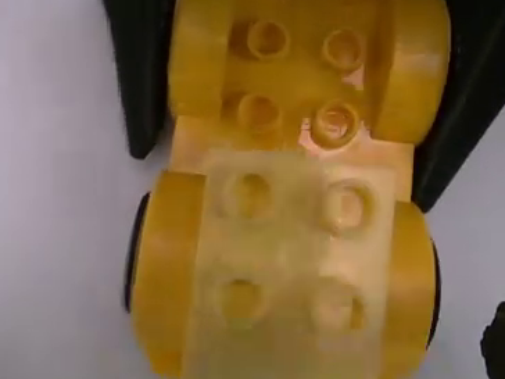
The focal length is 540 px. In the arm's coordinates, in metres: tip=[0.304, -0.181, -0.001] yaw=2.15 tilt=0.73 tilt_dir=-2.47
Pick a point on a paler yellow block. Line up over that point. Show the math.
Paler yellow block: pixel (290, 276)
Spot straight below the gripper: (223, 330)
Offset right in the image ≈ 0.012 m
Offset up in the image ≈ 0.009 m
Image right, in the arm's axes = (cos(yaw), sin(yaw)) = (cos(2.15), sin(2.15)) = (-0.547, 0.837)
Image up, in the arm's axes = (-sin(yaw), cos(yaw)) = (-0.837, -0.547)
Move = offset right · image right + offset up · image up = 0.012 · (-0.547, 0.837) + 0.009 · (-0.837, -0.547) = (-0.014, 0.005) m
New position = tip + move = (0.304, -0.181) + (-0.014, 0.005) = (0.290, -0.176) m
Distance to move = √((-0.014)² + 0.005²) = 0.015 m
Lined up to begin with (within 0.02 m)? 0.015 < 0.02, so yes
